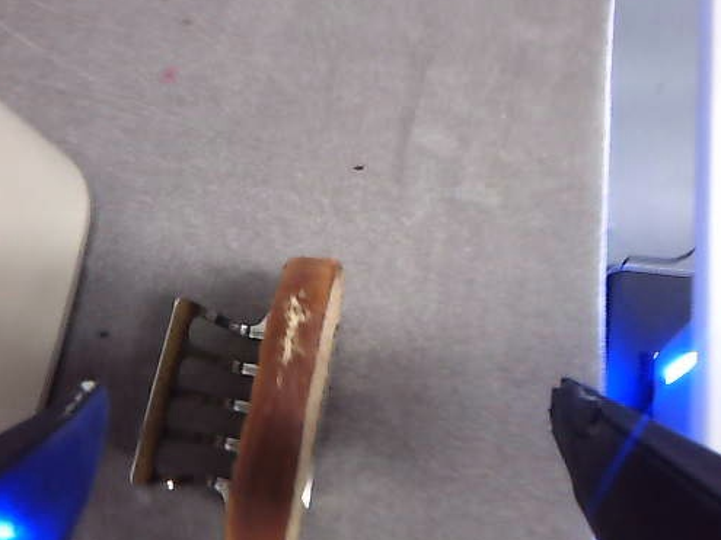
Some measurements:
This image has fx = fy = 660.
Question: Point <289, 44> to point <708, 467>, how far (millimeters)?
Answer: approximately 360 mm

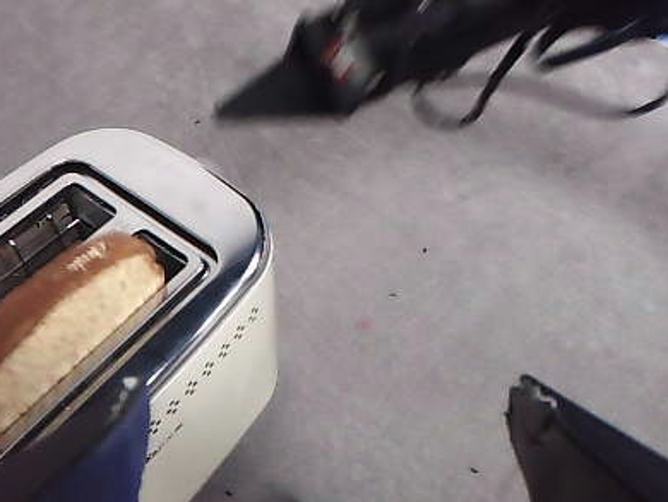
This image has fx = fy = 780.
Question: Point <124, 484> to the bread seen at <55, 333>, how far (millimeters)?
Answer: approximately 249 mm

